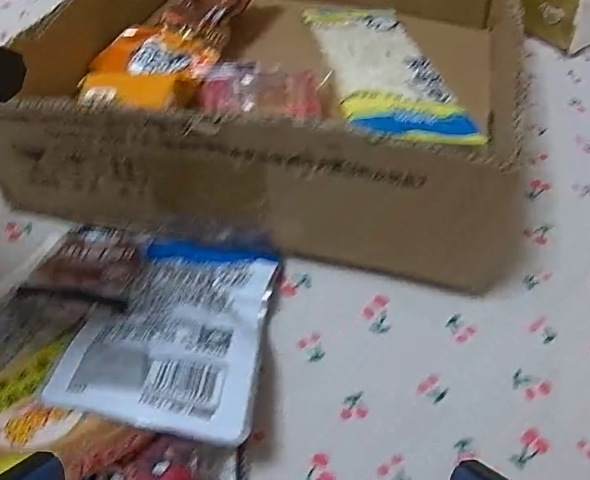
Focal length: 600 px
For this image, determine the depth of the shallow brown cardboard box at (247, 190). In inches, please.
9.8 inches

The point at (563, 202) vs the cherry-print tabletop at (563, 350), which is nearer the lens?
The cherry-print tabletop at (563, 350)

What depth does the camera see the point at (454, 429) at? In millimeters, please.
223 millimeters

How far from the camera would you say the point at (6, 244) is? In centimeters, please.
29.0 centimeters

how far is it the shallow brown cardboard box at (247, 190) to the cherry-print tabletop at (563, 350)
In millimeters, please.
155 millimeters

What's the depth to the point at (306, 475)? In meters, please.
0.212 meters

